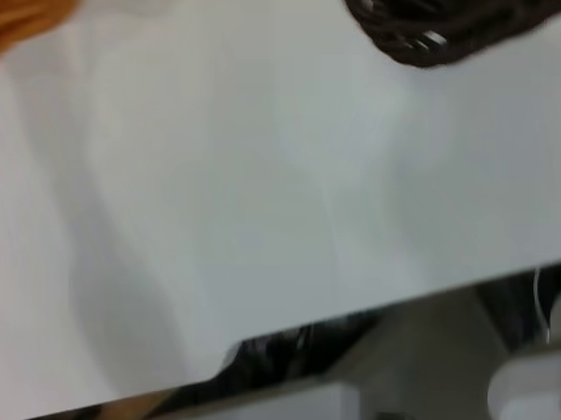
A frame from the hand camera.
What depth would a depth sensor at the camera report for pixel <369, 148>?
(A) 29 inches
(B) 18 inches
B
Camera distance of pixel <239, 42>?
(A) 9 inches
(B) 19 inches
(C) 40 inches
B
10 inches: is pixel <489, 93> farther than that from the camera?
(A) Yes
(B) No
A
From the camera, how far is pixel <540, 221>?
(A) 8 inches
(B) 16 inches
B
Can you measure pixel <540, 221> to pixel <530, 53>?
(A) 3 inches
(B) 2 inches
A
